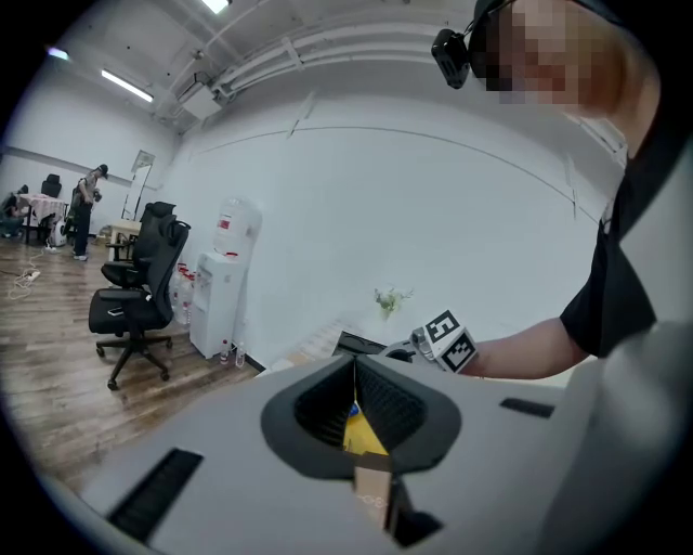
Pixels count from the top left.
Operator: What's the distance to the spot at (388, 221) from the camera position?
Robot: Approx. 0.964 m.
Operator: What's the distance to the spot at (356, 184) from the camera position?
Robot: Approx. 1.026 m.
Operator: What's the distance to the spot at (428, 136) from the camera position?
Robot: Approx. 0.897 m.
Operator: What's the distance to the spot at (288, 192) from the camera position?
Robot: Approx. 1.178 m.
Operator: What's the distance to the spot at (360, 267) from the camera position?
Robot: Approx. 1.006 m.
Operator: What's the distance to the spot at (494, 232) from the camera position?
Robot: Approx. 0.783 m.
